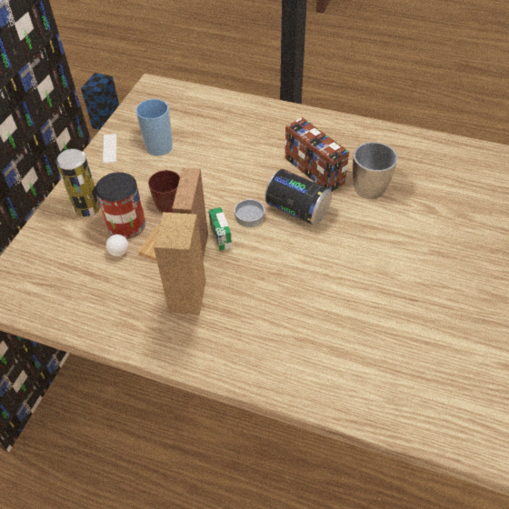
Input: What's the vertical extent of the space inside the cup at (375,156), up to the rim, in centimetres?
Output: 7.8 cm
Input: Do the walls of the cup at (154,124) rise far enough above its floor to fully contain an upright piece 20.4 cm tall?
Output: no
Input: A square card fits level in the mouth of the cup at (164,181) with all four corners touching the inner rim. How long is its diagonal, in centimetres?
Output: 6.0 cm
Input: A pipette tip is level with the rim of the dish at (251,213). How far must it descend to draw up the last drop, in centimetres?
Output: 1.4 cm
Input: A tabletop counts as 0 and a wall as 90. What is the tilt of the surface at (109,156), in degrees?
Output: 1°
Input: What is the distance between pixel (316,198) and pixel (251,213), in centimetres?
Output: 14.1 cm
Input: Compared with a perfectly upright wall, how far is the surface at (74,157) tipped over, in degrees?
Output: 90°
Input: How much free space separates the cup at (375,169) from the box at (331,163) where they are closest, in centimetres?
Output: 0.8 cm
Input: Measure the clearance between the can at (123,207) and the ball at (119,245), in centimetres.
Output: 0.9 cm
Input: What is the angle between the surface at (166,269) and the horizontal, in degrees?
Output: 90°
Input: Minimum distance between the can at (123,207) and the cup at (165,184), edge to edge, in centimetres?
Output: 2.7 cm
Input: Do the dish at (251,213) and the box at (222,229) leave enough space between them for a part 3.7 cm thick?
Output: no
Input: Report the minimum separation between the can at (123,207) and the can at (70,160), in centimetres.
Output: 3.3 cm
